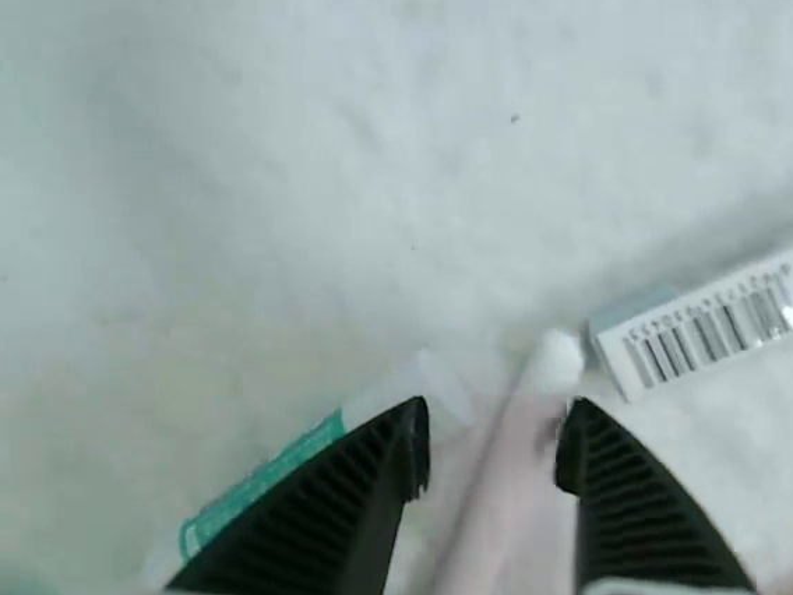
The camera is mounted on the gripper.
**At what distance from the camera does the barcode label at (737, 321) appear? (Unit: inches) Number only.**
5.0

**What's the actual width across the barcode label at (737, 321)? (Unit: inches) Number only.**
0.5

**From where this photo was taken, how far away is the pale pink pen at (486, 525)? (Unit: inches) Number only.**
5.9

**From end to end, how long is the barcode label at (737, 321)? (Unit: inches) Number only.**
1.2

